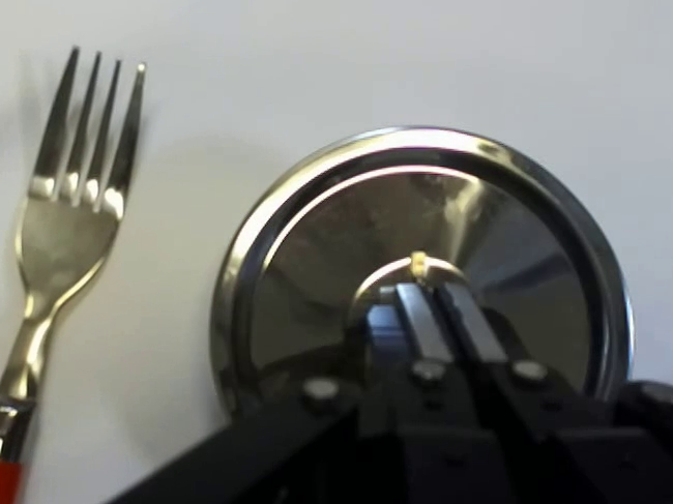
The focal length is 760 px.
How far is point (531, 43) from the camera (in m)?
0.241
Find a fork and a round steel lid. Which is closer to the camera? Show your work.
Fork: pixel (70, 211), depth: about 21.2 cm
Round steel lid: pixel (416, 201), depth: about 19.2 cm
Comparison: 19.2 < 21.2
Closer to the camera: round steel lid
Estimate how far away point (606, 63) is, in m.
0.243
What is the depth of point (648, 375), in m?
0.223
